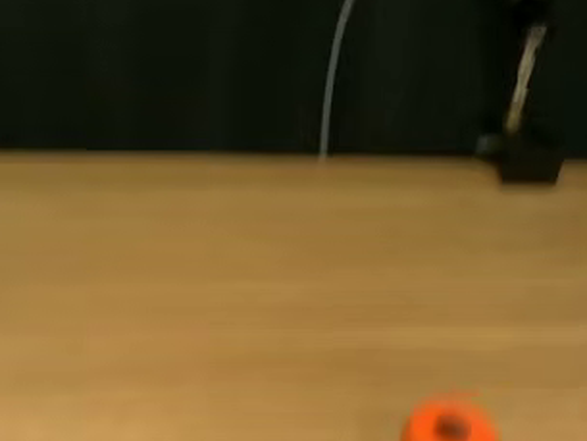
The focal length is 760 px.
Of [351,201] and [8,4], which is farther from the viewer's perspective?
[8,4]

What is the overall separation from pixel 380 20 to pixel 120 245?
1.088ft

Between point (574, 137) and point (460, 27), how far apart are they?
0.176 m

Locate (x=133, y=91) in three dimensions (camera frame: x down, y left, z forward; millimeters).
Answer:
(-120, 149, 694)

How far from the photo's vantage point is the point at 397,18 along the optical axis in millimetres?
690

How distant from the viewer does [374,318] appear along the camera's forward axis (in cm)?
45.4

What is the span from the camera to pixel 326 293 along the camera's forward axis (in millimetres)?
473

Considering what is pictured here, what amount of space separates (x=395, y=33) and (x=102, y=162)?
0.945 ft

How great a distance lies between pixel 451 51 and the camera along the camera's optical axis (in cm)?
70.9

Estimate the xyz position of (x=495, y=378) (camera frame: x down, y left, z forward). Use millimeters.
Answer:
(85, -108, 416)

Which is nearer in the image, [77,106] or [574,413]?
[574,413]

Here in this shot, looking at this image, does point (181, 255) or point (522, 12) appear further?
point (522, 12)

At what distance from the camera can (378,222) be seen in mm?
559

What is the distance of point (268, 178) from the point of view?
60.9 cm

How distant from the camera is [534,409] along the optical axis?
39.7cm

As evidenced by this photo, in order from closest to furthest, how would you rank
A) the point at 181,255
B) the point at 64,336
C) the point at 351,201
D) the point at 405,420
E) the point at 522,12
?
the point at 405,420 < the point at 64,336 < the point at 181,255 < the point at 351,201 < the point at 522,12

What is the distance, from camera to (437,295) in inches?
18.94

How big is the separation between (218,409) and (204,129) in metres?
0.391

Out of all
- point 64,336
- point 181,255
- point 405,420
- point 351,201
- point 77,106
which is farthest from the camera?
point 77,106

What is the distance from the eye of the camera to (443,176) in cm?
63.5

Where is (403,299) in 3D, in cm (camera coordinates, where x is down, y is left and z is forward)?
(4.9, -6.7, 47.6)

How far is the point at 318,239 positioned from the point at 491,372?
0.158 metres

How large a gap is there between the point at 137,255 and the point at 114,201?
0.079 m
